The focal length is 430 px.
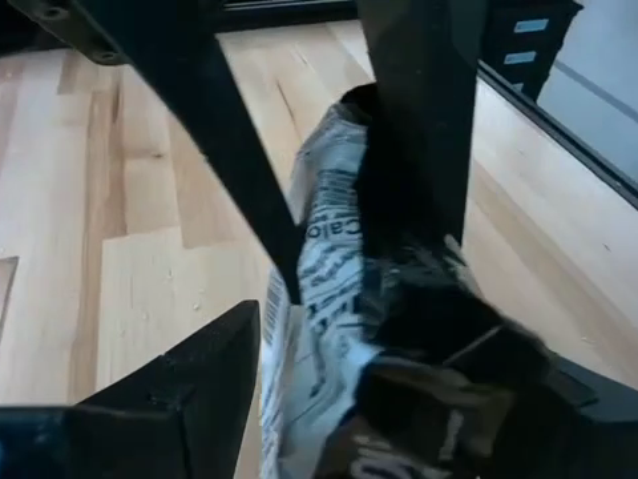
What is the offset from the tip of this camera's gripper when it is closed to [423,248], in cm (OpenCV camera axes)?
(1.1, -1.9, -3.4)

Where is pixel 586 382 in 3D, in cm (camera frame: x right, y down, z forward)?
(4.0, 2.2, 6.5)

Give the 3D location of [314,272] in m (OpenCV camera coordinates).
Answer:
(-0.001, 0.006, 0.075)

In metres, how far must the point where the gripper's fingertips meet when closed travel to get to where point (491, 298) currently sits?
0.138

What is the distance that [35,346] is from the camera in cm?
19.3

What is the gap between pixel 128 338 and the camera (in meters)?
0.198

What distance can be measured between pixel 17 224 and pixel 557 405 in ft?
0.926

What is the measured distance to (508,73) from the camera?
57.6 centimetres

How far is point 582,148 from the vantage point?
1.042ft

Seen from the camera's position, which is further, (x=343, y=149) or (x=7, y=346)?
(x=7, y=346)

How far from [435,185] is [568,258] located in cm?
19.5

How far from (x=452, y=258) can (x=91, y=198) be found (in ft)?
0.824

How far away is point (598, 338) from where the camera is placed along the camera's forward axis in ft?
0.679

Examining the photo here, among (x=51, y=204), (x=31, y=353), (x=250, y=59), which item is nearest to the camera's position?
(x=31, y=353)

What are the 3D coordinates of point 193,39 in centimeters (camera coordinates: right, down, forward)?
(-2.1, -3.3, 7.1)

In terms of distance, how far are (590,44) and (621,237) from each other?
8.754 feet

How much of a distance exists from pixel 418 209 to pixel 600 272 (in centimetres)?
20.1

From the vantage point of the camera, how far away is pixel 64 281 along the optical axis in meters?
0.219

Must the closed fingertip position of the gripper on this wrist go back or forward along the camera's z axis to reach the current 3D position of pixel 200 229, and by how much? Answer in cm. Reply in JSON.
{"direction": "forward", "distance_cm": 13.8}

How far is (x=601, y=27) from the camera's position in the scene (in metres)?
2.518

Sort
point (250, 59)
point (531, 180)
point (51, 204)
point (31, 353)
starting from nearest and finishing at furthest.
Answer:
point (31, 353)
point (51, 204)
point (531, 180)
point (250, 59)

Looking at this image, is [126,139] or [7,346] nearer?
[7,346]

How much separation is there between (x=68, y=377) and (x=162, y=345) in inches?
1.62

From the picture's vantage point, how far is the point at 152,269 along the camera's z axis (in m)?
0.227

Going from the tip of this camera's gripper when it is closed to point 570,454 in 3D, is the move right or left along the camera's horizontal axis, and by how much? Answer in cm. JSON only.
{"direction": "right", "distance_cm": 2.7}

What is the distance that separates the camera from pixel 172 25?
0.230ft

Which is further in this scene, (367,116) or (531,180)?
(531,180)
